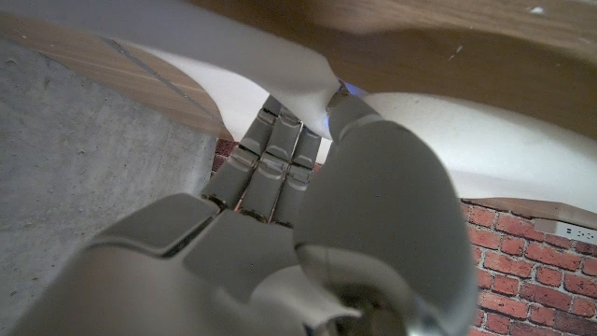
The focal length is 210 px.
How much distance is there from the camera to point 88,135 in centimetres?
43.2

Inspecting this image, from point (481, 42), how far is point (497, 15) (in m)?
0.017

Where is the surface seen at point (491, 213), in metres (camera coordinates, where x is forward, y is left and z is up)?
(0.787, -0.718, -0.133)

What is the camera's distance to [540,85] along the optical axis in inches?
5.16

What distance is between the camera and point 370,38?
0.425 feet

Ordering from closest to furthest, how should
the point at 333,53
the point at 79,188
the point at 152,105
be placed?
the point at 333,53
the point at 79,188
the point at 152,105

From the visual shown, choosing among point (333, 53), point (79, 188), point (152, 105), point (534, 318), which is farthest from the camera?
point (534, 318)

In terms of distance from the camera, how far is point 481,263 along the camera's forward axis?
0.782 metres

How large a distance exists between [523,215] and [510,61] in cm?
98.4

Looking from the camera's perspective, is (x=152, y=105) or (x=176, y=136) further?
(x=176, y=136)

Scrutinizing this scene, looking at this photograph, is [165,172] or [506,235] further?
[506,235]

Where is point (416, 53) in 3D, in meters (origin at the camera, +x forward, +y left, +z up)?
(0.132, -0.073, 0.072)

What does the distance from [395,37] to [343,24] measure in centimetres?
3.2

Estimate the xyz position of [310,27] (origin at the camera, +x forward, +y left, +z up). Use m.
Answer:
(0.129, -0.005, 0.085)

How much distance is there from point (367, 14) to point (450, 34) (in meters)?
0.046

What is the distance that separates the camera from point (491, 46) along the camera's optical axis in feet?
0.370

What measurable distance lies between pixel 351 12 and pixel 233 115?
0.847ft

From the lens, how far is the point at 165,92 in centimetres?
36.8

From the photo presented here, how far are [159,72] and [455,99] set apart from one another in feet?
1.108

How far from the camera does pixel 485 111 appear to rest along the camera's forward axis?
16.6 centimetres

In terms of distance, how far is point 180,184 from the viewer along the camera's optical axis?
2.538 ft

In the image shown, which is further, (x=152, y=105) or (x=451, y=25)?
(x=152, y=105)

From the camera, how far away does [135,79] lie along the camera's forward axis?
333 mm
